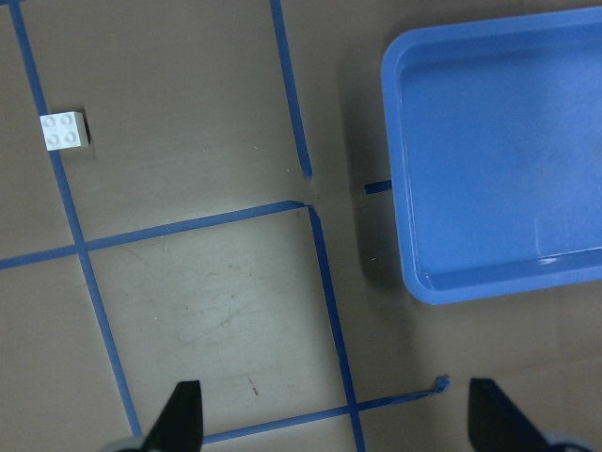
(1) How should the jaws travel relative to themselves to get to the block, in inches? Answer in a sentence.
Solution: The fingertips need to go 9.4 inches to the left, 4.7 inches up and 10.3 inches forward.
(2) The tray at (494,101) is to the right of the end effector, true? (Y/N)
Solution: Y
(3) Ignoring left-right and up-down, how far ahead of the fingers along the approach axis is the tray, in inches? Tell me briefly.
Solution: 11.8 inches from the fingertips.
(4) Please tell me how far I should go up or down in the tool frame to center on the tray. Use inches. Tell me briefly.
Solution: Move 6.0 inches up.
